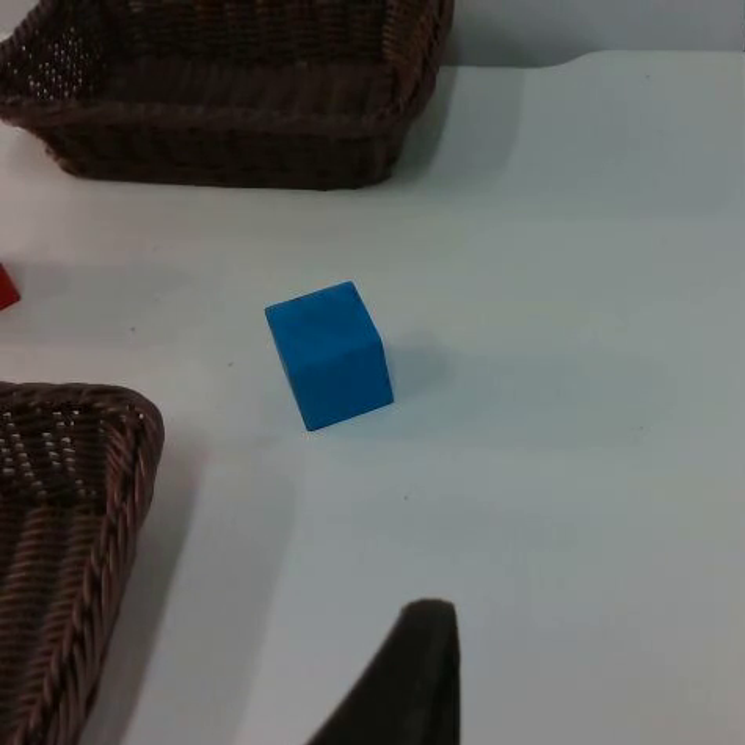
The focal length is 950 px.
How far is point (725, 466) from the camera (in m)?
0.48
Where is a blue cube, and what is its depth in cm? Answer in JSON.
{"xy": [330, 344], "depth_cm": 47.7}
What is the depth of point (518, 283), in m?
0.57
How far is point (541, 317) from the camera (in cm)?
55.3
